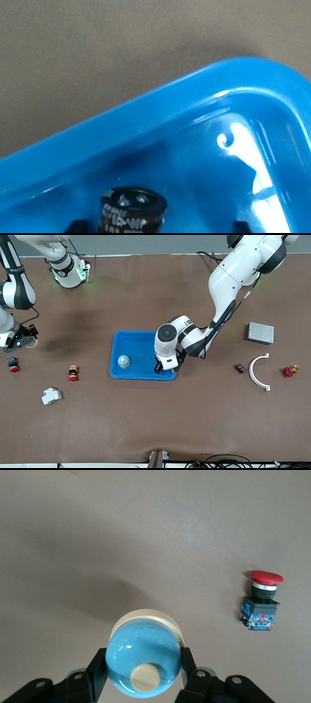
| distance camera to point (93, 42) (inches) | 5.6 |
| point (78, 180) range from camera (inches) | 5.8 |
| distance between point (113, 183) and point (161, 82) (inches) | 2.1 |
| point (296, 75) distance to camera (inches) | 4.2 |
